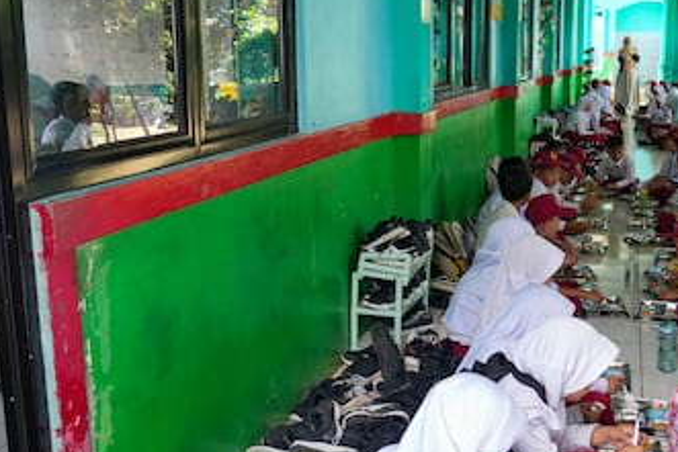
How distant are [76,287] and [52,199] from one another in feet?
0.80

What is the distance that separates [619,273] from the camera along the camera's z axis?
7228 millimetres

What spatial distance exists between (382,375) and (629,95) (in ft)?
55.1

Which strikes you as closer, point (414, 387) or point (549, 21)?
point (414, 387)

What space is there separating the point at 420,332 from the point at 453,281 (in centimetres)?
96

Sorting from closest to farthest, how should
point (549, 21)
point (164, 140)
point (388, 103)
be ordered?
point (164, 140) → point (388, 103) → point (549, 21)

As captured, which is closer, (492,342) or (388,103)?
(492,342)

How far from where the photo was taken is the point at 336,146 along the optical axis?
504 cm

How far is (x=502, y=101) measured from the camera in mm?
10517

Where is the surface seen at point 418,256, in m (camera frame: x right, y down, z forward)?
(0.45, 0.17, 5.51)

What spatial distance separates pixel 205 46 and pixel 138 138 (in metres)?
0.63

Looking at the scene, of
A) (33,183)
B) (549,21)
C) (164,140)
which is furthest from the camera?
(549,21)

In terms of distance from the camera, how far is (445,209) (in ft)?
24.3

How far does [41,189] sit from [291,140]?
185 centimetres

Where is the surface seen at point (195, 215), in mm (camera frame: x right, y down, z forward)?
(-486, -33, 3388)

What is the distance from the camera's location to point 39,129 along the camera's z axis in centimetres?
271

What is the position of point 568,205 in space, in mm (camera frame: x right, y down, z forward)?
(2103, -187, 9026)

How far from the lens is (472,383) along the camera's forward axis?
8.33ft

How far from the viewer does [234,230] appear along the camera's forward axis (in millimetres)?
3728

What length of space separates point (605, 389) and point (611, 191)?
7.09m

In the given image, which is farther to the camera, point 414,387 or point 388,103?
point 388,103

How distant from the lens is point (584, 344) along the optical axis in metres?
3.45

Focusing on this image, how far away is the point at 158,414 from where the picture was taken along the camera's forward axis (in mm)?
3138
